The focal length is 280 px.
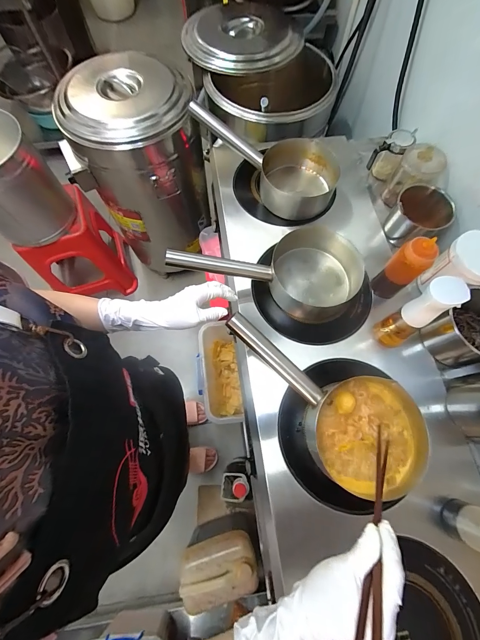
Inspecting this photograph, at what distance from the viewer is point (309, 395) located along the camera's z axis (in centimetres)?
53.3

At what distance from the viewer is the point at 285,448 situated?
550mm

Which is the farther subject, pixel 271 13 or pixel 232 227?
pixel 271 13

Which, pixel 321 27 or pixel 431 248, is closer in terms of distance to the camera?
pixel 431 248

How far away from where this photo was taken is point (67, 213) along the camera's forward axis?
109.9cm

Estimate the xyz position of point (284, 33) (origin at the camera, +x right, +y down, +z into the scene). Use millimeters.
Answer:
(170, -1106, 1075)

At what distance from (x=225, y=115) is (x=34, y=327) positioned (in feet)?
3.096

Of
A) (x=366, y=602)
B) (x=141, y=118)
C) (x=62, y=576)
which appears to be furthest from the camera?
(x=141, y=118)

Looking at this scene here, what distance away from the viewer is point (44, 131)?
1.755 meters

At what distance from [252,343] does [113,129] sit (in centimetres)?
80.2

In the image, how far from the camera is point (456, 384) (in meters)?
0.590

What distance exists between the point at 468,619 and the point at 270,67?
1463 millimetres

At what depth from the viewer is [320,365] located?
61.5 centimetres

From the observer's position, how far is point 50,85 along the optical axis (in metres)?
1.609

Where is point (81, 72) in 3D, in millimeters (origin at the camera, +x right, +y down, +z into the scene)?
(-501, -785, 883)

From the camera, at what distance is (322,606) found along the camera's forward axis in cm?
27.7

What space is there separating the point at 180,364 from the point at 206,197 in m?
0.844

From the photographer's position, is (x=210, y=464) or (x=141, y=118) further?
(x=210, y=464)

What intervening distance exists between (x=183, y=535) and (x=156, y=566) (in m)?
0.143

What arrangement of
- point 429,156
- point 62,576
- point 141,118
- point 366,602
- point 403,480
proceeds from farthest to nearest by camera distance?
point 141,118 > point 429,156 > point 403,480 > point 366,602 > point 62,576

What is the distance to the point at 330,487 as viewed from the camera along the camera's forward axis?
0.541 m

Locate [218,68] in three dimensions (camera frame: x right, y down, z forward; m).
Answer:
(-0.074, -0.848, 0.939)

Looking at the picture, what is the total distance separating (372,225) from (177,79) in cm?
81.0
